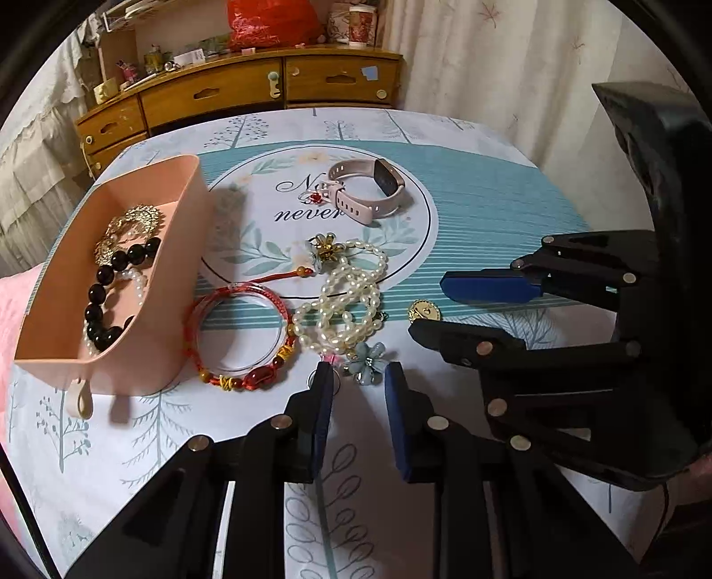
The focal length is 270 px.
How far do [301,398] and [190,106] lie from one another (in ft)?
3.13

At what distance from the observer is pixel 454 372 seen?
5.42 inches

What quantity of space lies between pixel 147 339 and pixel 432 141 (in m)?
0.35

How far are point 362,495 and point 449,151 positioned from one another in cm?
34.6

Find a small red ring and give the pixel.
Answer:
[314,196]

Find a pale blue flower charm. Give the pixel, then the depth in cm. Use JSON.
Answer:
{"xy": [367, 363], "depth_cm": 13.4}

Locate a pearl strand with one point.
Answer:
(347, 307)

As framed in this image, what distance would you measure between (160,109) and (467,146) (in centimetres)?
91.6

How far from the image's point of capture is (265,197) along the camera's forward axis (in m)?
0.20

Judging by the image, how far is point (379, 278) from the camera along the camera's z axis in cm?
16.9

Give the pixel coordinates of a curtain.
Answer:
(490, 58)

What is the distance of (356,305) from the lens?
156 mm

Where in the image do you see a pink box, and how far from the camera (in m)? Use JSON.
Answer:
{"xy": [147, 339], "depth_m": 0.096}

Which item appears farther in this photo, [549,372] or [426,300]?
[426,300]

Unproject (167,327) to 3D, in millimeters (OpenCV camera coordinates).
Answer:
(-92, 12, 111)

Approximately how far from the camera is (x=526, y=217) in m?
0.23

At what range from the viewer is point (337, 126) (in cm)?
29.7

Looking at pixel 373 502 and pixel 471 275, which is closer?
pixel 373 502

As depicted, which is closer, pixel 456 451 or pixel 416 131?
pixel 456 451

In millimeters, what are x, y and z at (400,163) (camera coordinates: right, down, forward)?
(46, -140, 250)

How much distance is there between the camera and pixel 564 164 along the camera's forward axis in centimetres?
26.7

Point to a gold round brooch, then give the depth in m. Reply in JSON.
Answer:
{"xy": [425, 311], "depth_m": 0.154}

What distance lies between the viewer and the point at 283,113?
322mm
